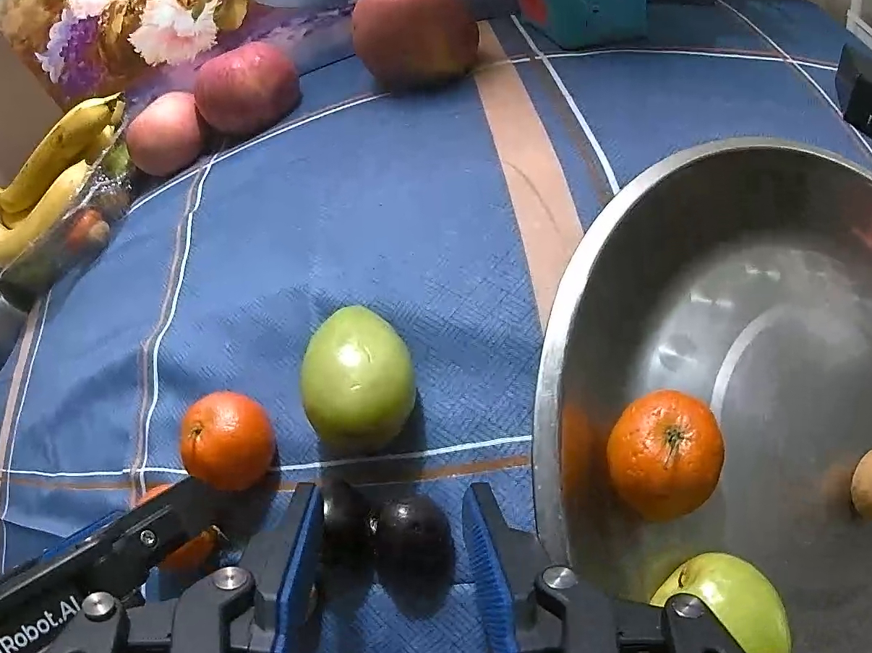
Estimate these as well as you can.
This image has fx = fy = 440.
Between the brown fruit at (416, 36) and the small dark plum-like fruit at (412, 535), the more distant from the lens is the brown fruit.
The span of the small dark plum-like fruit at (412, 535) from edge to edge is 2.3 cm.
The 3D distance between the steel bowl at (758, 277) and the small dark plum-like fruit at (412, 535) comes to 16.2 cm.
